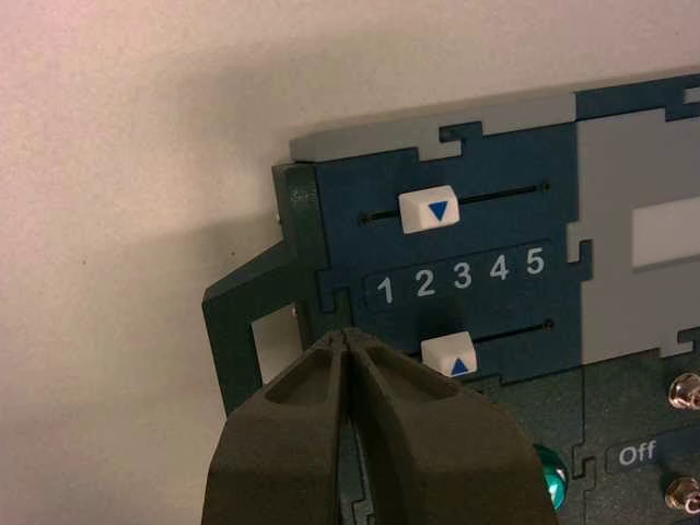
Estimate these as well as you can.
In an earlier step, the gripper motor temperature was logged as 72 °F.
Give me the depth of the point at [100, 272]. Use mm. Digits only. 236
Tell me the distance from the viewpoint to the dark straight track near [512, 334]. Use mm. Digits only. 194
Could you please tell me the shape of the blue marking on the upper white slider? The blue marking is a triangle.
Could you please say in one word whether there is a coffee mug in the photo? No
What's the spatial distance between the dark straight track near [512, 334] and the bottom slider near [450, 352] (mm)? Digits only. 34
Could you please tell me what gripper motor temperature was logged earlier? The gripper motor temperature was logged as 72 °F.
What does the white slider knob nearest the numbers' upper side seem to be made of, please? Hard plastic
